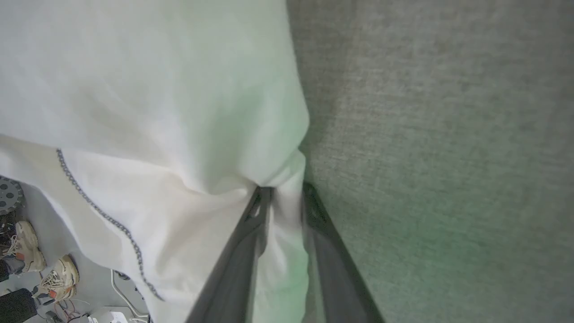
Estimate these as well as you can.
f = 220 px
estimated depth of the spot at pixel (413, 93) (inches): 2.6
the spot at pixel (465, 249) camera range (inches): 2.8
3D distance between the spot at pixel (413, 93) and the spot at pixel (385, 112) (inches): 0.4
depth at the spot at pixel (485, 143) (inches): 2.4
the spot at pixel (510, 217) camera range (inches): 2.5
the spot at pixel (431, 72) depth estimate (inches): 2.4
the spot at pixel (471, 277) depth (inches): 2.9
